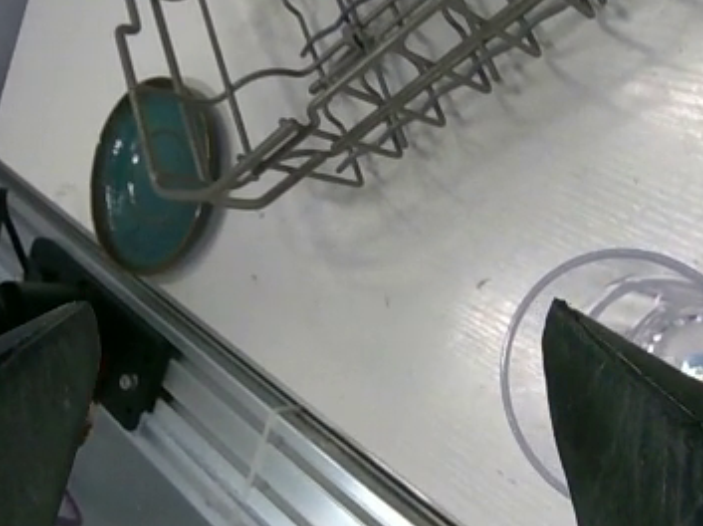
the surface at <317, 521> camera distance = 44.0cm
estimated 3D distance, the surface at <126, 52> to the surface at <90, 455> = 31.2cm
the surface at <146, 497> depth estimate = 54.1cm
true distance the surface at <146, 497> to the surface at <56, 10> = 42.6cm
